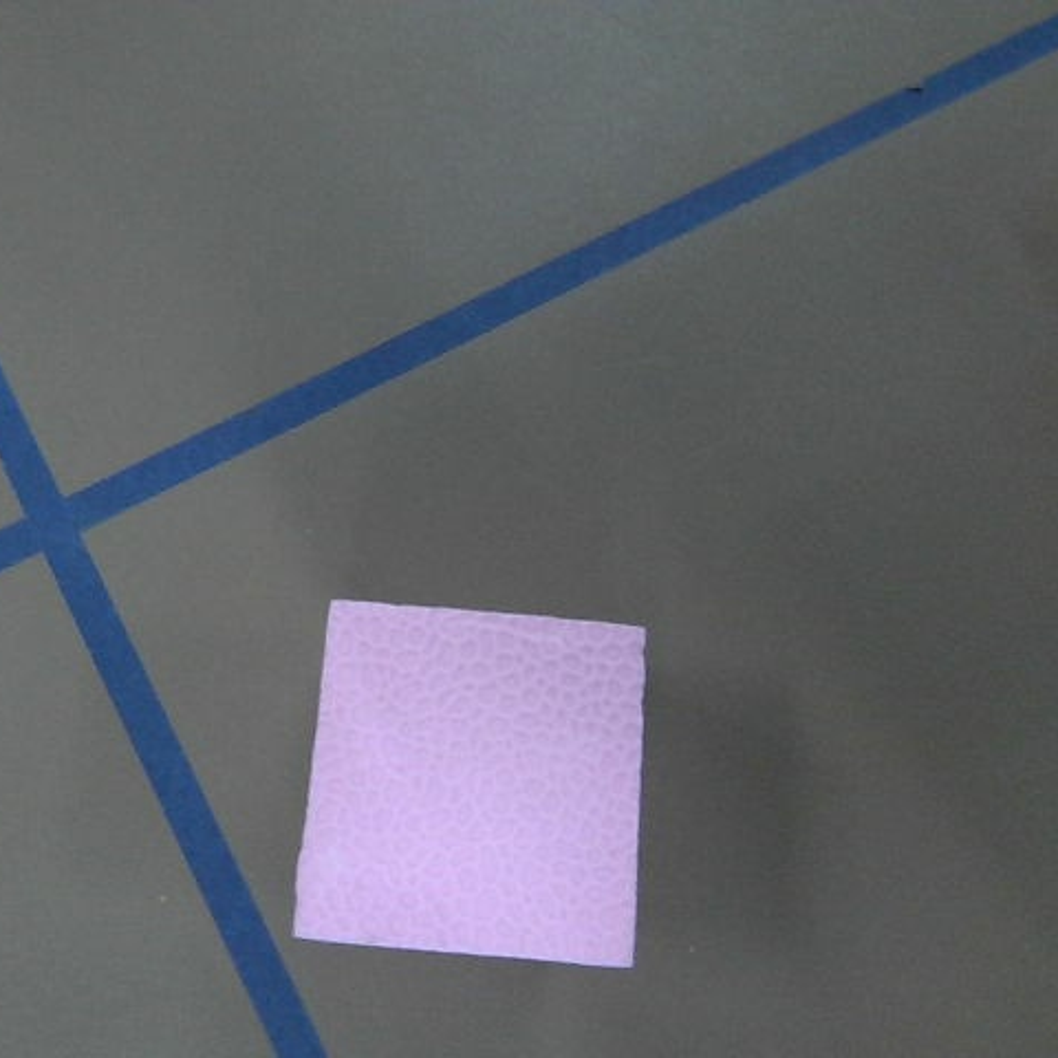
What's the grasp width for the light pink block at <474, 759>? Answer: The light pink block at <474, 759> measures 2.3 in across.
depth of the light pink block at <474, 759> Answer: The light pink block at <474, 759> sits 7.2 in from the camera.
